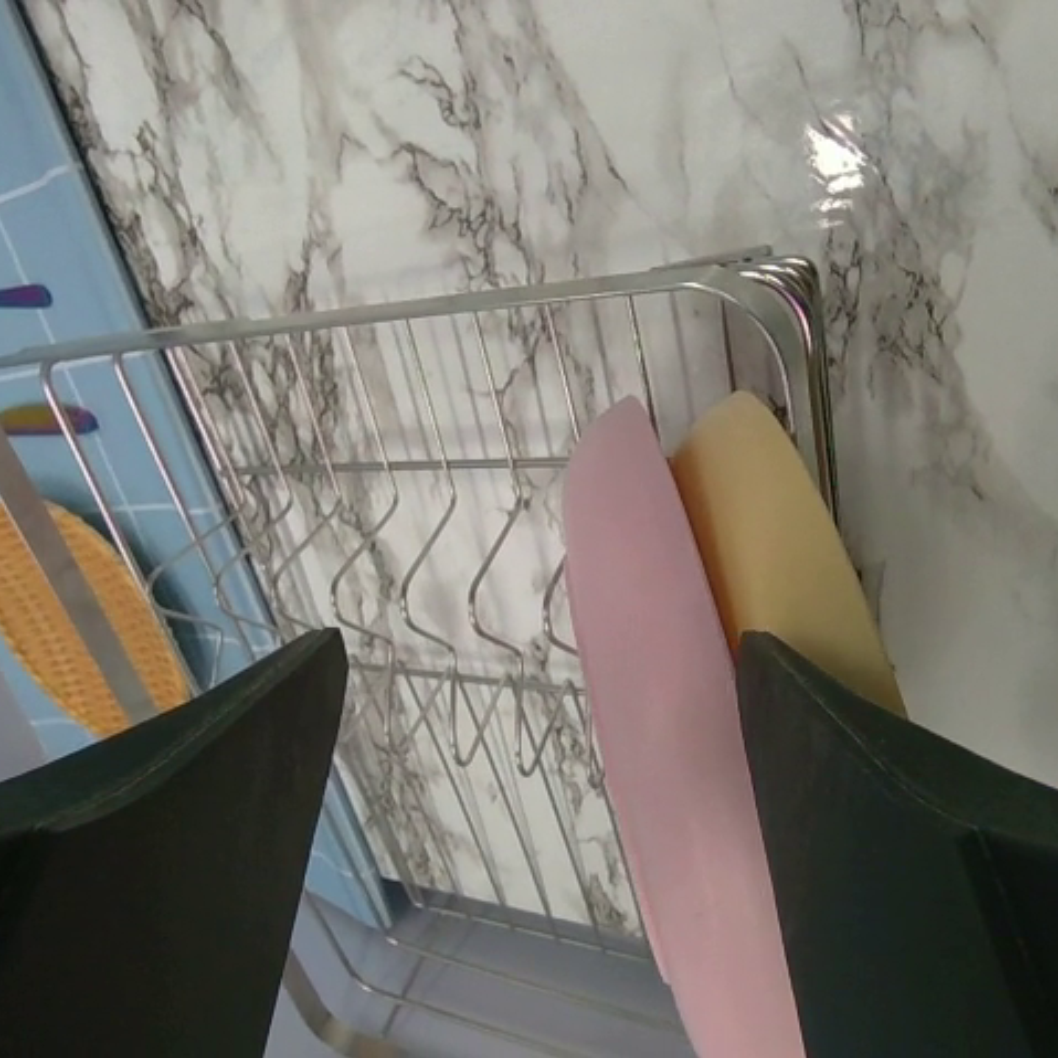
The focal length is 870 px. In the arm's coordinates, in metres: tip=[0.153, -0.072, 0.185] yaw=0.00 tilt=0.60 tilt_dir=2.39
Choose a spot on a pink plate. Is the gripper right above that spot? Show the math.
Pink plate: pixel (654, 657)
Going straight down, the gripper lands at: (614, 569)
Error right in the image ≈ 0.013 m
Error up in the image ≈ -0.010 m
Image right, in the arm's axes = (cos(yaw), sin(yaw)) = (cos(0.00), sin(0.00)) = (1.000, 0.000)
Image up, in the arm's axes = (-sin(yaw), cos(yaw)) = (0.000, 1.000)
Move = error right × image right + error up × image up = 0.013 × (1.000, 0.000) + (-0.010) × (0.000, 1.000) = (0.013, -0.010) m
New position = tip + move = (0.153, -0.072) + (0.013, -0.010) = (0.166, -0.082) m
Distance to move = √(0.013² + (-0.010)²) = 0.016 m
Lined up (within 0.02 m)? 0.016 < 0.02, so yes
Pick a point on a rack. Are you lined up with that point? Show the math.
Rack: pixel (385, 442)
Going straight down, the gripper lands at: (614, 569)
Error right in the image ≈ -0.174 m
Error up in the image ≈ -0.051 m (measured in the arm's xy plane; from this camera angle, the point appears above the landing spot)
Image right, in the arm's axes = (cos(yaw), sin(yaw)) = (cos(0.00), sin(0.00)) = (1.000, 0.000)
Image up, in the arm's axes = (-sin(yaw), cos(yaw)) = (0.000, 1.000)
Move = error right × image right + error up × image up = -0.174 × (1.000, 0.000) + (-0.051) × (0.000, 1.000) = (-0.174, -0.051) m
New position = tip + move = (0.153, -0.072) + (-0.174, -0.051) = (-0.021, -0.123) m
Distance to move = √((-0.174)² + (-0.051)²) = 0.181 m
Lined up (within 0.02 m)? 0.181 ≥ 0.02, so no
